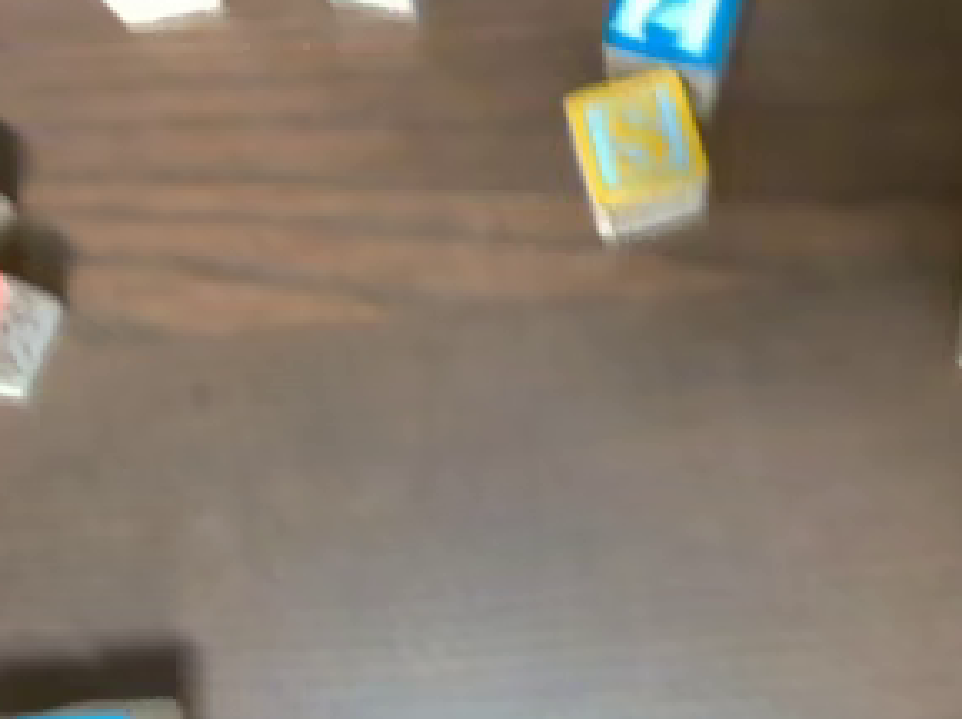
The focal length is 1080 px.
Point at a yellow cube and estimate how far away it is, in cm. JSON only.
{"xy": [627, 114], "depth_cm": 27.0}
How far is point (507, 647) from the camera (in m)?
0.29
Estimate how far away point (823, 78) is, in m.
0.30
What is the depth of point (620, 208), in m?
0.27
